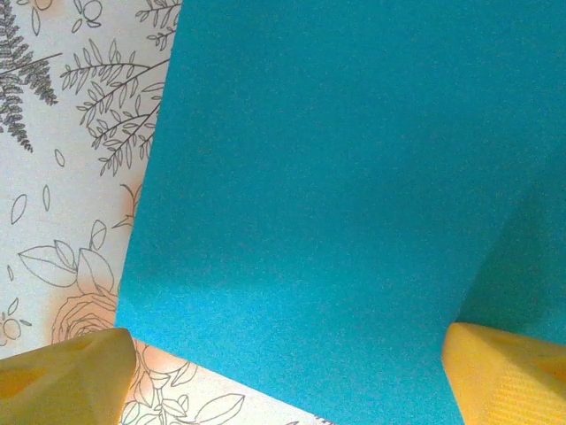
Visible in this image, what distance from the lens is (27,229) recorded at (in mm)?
123

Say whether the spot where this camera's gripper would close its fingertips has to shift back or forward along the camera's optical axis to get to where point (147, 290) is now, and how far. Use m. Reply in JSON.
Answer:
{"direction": "forward", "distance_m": 0.020}

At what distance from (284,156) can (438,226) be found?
0.150ft

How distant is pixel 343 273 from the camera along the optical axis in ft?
0.320

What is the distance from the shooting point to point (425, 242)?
0.092 m

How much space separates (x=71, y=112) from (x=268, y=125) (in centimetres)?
6.9

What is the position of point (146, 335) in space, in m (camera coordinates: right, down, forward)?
(-0.047, 0.041, 0.115)

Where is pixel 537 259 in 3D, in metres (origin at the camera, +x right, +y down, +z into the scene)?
(0.063, 0.012, 0.086)

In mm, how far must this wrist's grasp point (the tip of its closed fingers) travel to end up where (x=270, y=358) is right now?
16

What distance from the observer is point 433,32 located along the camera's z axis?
8.6cm

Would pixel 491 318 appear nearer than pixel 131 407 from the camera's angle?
Yes

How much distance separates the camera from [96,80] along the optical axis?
110 millimetres

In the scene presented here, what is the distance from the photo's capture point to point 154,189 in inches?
4.29

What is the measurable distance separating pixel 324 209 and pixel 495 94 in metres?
0.052

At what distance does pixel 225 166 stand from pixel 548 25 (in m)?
0.089

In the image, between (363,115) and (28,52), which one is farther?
(28,52)

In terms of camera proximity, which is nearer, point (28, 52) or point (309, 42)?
point (309, 42)

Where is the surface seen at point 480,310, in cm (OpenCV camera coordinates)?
(5.1, 2.6, 9.0)

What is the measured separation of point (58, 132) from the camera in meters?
0.116

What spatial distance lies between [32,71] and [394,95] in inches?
4.68

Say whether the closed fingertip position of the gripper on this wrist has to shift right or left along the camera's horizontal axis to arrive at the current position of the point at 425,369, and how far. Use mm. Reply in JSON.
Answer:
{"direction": "right", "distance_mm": 38}

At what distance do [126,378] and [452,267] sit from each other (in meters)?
0.090

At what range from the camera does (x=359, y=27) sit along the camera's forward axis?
0.297 feet

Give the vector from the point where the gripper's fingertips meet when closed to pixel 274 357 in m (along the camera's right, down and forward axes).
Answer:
(-0.005, 0.008, 0.011)

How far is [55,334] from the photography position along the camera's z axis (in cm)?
12.5
